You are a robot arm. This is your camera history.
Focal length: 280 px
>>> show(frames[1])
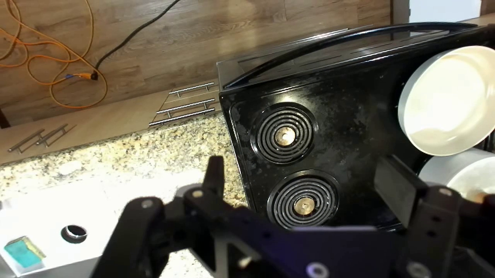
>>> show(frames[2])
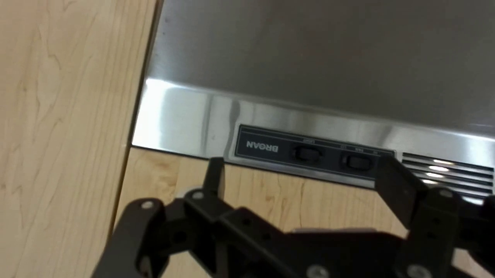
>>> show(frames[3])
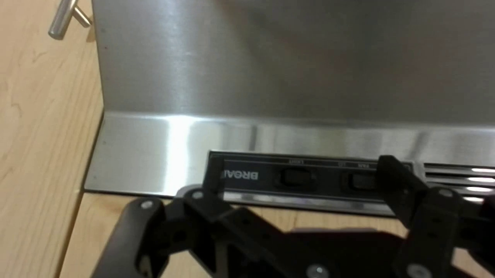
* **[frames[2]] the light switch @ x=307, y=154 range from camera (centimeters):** 26.2
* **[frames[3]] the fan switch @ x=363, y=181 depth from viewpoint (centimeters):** 19.5
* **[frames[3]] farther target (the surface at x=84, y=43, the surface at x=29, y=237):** surface at x=84, y=43
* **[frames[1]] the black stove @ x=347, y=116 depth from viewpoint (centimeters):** 77.5
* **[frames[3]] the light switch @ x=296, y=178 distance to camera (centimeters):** 20.1
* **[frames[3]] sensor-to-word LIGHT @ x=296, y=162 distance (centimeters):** 20.8
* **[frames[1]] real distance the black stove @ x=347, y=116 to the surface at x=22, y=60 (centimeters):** 155.8
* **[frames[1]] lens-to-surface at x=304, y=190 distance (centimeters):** 83.7
